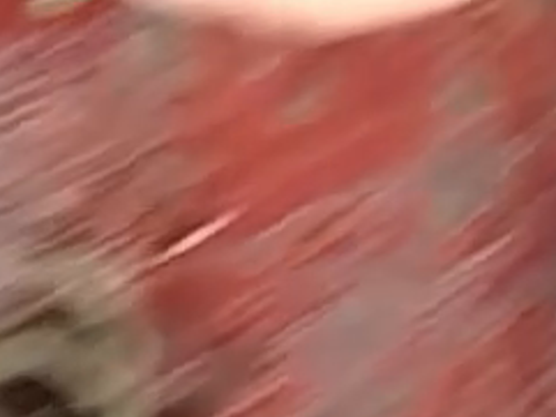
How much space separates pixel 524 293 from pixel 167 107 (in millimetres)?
40

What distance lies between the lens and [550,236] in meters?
0.143

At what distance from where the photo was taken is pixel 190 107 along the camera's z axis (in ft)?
0.485

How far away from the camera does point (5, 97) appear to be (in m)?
0.147

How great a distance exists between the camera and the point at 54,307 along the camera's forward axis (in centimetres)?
13.9

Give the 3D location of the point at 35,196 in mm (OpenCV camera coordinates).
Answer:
(-24, -1, 144)

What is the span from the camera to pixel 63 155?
145 millimetres

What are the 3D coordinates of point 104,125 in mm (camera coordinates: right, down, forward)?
(-17, -8, 147)

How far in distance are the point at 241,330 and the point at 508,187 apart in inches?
1.19

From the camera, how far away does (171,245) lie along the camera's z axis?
142mm

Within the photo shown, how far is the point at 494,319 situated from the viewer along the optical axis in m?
0.139

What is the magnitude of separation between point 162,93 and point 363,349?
0.109 ft

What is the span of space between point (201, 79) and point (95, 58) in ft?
0.036

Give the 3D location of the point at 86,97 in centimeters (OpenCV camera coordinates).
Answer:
(-1.9, -1.1, 14.7)

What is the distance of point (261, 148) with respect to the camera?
0.146 m

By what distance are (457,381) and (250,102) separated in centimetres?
3.5

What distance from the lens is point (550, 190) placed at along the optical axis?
0.144 meters
